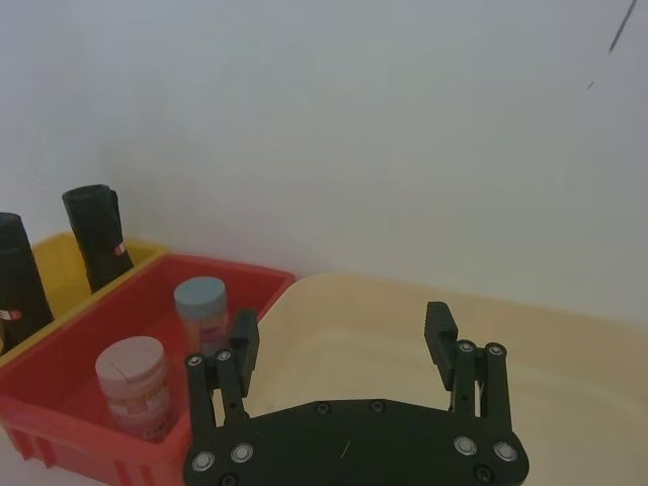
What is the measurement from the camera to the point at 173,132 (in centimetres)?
45.8

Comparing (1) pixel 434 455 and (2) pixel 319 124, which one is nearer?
(1) pixel 434 455

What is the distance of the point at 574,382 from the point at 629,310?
0.08 meters

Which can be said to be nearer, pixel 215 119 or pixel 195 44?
pixel 195 44

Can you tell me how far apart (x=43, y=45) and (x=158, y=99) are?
15.4 centimetres

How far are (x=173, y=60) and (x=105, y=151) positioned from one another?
16.2 centimetres

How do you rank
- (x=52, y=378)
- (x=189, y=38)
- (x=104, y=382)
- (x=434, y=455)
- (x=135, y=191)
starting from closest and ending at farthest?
(x=434, y=455), (x=104, y=382), (x=52, y=378), (x=189, y=38), (x=135, y=191)

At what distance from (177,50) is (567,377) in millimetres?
506

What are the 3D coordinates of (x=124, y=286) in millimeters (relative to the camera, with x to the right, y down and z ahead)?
(-218, 47, 427)

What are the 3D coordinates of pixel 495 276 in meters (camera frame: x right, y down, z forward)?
(0.164, 0.033, 0.384)

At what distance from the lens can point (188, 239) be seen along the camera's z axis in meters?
0.51

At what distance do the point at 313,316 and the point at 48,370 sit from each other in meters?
0.25

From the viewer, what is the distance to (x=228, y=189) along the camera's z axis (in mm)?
462

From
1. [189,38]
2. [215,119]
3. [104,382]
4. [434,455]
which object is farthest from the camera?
[215,119]

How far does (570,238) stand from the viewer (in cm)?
34.2

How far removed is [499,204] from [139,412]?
1.133ft

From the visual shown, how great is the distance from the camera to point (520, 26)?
0.29 meters

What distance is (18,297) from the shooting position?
35.6cm

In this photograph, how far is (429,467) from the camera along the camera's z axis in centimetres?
9.8

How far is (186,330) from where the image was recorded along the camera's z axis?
392mm

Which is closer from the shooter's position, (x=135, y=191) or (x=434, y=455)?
(x=434, y=455)

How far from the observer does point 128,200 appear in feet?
1.69

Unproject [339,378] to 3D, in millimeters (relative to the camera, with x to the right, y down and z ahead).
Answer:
(14, 137, 401)
